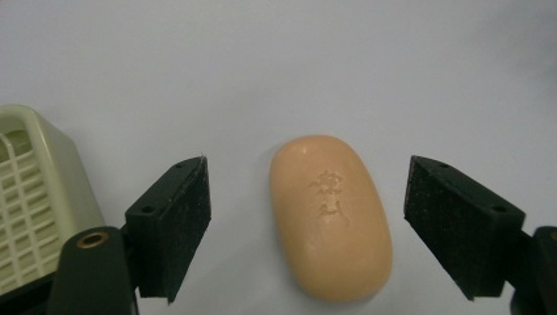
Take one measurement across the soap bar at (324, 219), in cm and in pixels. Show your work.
Physical span ≈ 5.4 cm
Edge pixels: (279, 231), (381, 205)
Span in the image = √((381 − 279)² + (231 − 205)²) = 105 px
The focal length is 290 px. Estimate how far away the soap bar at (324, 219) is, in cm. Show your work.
Depth = focal length × physical span / span in the image = 290 × 5.4 / 105 = 14.9 cm
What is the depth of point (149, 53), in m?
0.232
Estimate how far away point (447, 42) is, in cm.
24.9
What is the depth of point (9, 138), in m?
0.166
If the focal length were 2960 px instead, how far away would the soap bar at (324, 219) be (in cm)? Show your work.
Depth = focal length × physical span / span in the image = 2960 × 5.4 / 105 = 152.2 cm
